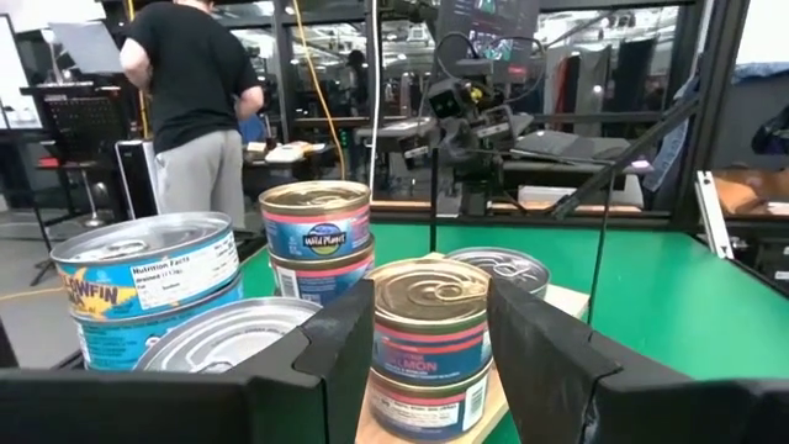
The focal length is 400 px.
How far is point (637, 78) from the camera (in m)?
2.250
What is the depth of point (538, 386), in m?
0.076
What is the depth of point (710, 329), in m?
0.445
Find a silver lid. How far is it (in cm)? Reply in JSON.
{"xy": [146, 236], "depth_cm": 23.2}
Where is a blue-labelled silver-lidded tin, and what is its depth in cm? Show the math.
Location: (316, 211)
Edges: (265, 223), (367, 217)
Size in pixels = √((367 - 265)² + (223 - 217)²) = 102 px
True size ≈ 7.6 cm
Distance = focal length · true size / size in pixels = 400 · 7.6 / 102 = 29.8 cm
